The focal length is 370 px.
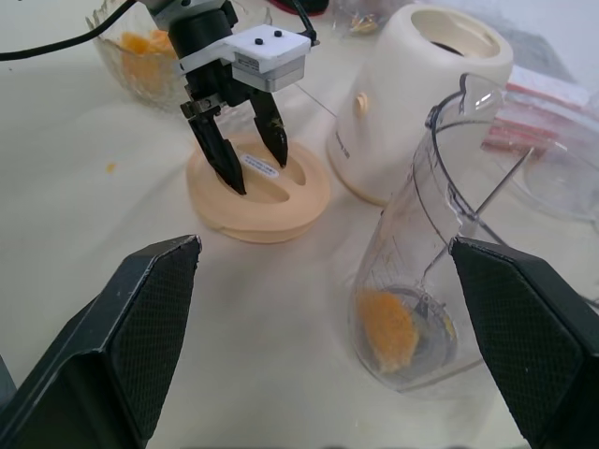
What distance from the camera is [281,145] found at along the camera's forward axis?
331 mm

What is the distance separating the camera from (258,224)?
308mm

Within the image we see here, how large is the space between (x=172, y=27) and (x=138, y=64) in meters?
0.121

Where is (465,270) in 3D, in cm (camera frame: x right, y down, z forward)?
(4.3, 1.1, 9.4)

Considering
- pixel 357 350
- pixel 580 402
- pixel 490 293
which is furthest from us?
pixel 357 350

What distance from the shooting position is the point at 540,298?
6.5 centimetres

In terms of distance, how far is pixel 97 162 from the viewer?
33.8 cm

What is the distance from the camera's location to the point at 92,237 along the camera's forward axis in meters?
0.290

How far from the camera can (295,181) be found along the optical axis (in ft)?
1.148

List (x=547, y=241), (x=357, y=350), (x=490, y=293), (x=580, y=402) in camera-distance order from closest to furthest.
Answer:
(x=580, y=402), (x=490, y=293), (x=357, y=350), (x=547, y=241)

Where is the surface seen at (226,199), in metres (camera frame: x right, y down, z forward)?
(-0.061, -0.025, 0.319)

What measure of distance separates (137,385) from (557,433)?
7.3cm

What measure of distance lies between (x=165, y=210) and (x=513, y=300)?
0.295 metres

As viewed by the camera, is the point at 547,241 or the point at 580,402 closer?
the point at 580,402

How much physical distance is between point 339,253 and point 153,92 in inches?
9.59

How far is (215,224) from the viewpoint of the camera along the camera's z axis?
12.03 inches

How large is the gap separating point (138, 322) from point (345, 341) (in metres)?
0.237

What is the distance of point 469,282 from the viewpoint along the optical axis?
0.092 metres

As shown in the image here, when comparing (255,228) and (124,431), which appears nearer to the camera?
(124,431)

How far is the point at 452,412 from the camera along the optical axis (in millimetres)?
261

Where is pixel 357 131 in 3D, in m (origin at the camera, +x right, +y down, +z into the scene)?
(0.056, -0.087, 0.333)

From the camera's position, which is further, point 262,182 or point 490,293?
point 262,182

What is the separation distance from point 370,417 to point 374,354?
4.2cm
